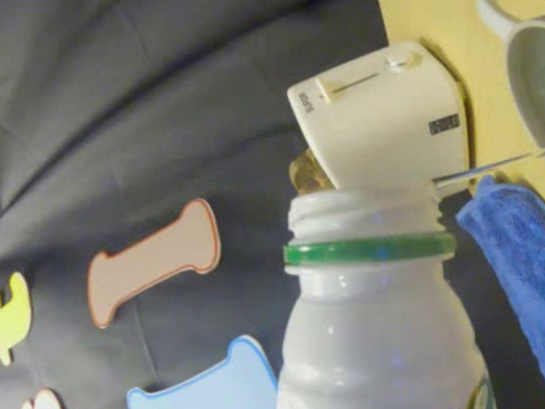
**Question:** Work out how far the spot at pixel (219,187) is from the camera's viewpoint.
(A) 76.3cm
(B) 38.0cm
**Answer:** A

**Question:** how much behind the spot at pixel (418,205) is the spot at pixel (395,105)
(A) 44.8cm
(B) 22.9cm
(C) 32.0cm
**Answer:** C

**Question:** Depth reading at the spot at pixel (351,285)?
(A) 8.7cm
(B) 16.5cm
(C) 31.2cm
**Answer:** A

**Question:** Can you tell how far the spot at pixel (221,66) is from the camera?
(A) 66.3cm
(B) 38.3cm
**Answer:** A

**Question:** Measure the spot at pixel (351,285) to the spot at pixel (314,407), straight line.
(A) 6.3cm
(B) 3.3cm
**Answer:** B

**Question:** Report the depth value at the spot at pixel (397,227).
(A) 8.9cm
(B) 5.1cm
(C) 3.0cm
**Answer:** A

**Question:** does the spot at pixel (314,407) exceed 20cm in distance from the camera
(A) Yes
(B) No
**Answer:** B

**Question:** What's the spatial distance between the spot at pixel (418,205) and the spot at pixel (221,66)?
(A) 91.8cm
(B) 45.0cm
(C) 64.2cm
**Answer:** C

